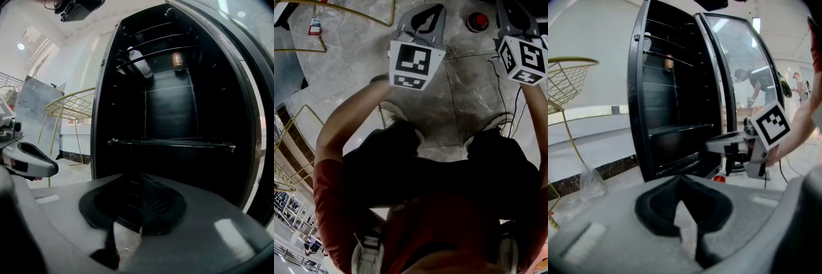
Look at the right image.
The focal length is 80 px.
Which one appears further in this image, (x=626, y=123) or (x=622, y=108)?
(x=622, y=108)

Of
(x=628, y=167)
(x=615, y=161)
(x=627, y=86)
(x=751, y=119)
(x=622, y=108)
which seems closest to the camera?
(x=627, y=86)

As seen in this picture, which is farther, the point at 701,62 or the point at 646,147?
the point at 701,62

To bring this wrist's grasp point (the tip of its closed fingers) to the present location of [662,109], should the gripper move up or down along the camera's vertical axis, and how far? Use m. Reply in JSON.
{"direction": "up", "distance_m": 0.231}

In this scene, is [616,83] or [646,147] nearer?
[646,147]

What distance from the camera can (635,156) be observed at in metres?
0.539

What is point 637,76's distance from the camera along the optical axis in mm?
131

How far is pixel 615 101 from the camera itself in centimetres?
52.2

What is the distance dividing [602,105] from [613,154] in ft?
1.382

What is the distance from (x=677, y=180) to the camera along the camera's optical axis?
0.097 m

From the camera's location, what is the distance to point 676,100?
0.550 m

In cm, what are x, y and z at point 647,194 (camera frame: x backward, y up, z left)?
(-5.9, -5.2, 3.2)

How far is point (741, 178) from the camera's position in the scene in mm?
339

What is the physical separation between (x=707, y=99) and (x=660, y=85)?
12.72 inches

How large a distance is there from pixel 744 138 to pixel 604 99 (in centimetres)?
88.5

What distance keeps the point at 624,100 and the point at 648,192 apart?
2.732 feet

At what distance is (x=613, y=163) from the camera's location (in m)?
0.402

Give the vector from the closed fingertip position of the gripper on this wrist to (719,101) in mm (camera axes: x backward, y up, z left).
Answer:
(-234, 211, -165)

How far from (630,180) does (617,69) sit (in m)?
0.960

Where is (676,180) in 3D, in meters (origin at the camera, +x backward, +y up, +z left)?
(-0.096, -0.056, 0.010)

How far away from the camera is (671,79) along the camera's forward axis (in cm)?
50.8

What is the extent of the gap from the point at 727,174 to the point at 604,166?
723 mm

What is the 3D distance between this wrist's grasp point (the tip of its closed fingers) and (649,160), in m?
0.094

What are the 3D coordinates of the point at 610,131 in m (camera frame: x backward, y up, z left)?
(-0.383, 0.031, 0.463)

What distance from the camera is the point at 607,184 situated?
0.322 meters

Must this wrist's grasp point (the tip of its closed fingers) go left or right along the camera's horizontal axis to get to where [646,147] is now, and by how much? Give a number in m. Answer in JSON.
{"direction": "left", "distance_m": 0.078}

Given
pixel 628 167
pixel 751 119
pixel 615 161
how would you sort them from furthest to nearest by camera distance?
pixel 628 167
pixel 615 161
pixel 751 119
